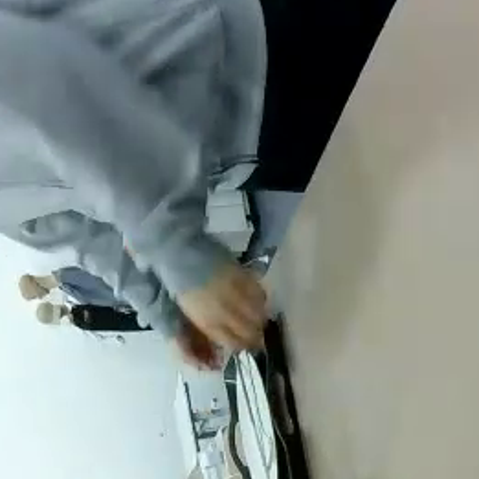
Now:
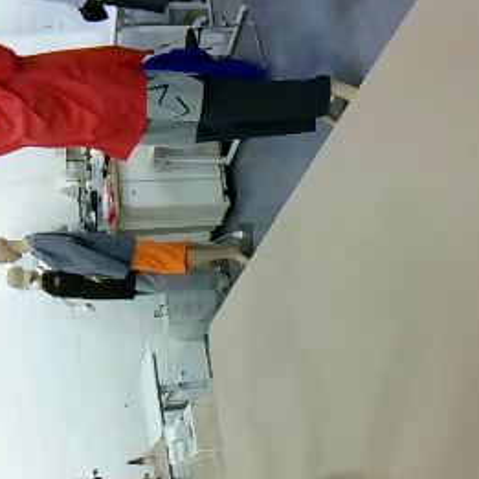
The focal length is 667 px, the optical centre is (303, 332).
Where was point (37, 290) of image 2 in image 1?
[67, 325]
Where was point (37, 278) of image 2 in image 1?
[67, 312]
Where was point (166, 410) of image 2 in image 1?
[200, 437]
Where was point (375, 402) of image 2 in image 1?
[384, 414]
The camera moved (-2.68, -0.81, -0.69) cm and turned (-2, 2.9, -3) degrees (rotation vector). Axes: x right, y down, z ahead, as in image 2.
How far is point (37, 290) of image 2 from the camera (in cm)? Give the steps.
Match in image 1: (67, 325)
Lens distortion: too large to triangulate
Depth by eye ≈ 537.6 cm
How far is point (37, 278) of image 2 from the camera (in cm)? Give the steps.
Match in image 1: (67, 312)
Lens distortion: too large to triangulate
Depth by eye ≈ 478.4 cm
